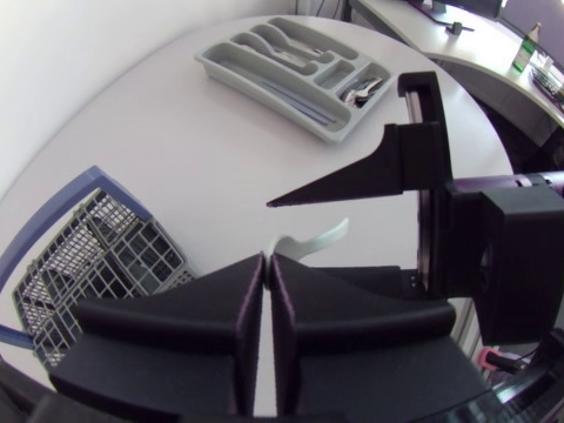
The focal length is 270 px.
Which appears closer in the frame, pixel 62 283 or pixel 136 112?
pixel 62 283

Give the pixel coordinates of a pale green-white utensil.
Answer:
(311,243)

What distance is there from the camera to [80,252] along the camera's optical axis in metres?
0.23

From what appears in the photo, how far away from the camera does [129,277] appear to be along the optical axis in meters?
0.22

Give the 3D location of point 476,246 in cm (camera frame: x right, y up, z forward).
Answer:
(8.1, -1.6, 8.9)

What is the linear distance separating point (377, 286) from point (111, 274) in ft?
0.77

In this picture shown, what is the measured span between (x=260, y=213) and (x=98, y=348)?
34.9 cm

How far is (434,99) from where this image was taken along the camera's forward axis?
103mm

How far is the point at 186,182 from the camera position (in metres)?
0.40

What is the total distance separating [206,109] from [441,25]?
43.05 inches

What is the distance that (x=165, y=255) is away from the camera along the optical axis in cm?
23.0

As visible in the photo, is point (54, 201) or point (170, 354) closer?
point (170, 354)

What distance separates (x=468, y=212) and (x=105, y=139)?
0.58 meters

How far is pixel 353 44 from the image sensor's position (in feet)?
2.02

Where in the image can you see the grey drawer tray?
[289, 65]

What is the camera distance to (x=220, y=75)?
481 mm

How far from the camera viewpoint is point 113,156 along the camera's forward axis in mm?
420

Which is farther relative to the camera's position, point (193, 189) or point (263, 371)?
point (193, 189)

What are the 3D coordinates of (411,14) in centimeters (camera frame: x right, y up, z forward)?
(57.5, 81.9, 80.6)
